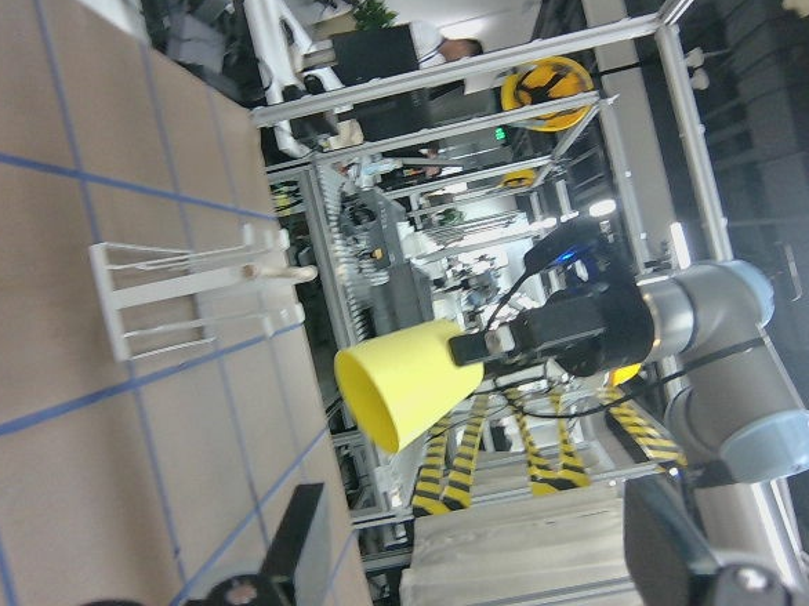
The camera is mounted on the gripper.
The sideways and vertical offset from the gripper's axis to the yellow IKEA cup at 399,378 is 3 centimetres to the left and 4 centimetres down.
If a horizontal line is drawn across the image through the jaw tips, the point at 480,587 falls below it.
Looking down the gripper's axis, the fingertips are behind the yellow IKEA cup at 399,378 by 27 centimetres.
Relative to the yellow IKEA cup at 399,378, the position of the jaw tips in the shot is lower.
